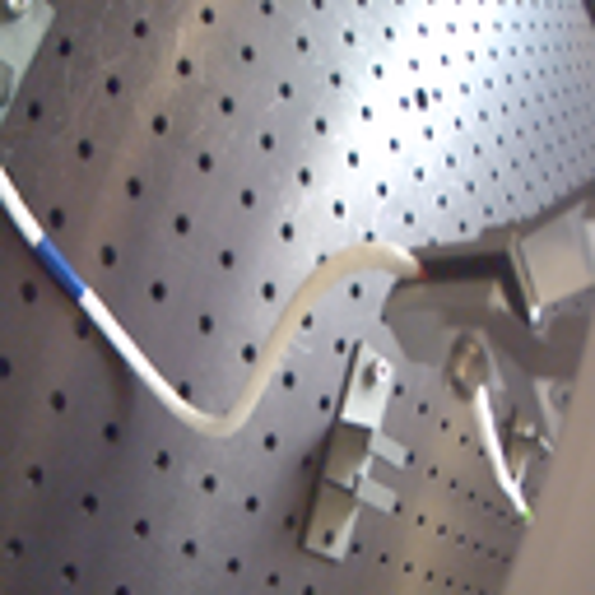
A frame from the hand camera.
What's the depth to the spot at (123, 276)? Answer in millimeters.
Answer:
193 mm.
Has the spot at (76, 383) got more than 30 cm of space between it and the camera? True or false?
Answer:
False.
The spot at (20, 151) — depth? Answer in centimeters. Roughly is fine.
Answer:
17 cm.
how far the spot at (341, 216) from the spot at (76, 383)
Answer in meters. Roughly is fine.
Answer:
0.15 m.
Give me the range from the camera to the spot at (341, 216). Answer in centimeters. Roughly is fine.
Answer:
26 cm.
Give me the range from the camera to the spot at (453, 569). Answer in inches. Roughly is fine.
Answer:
12 in.
